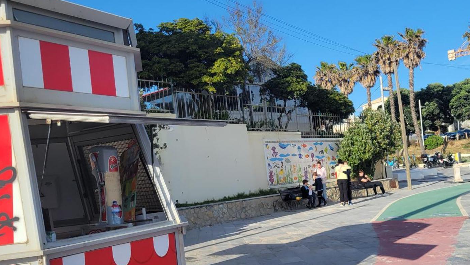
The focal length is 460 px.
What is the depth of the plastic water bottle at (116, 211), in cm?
464.8
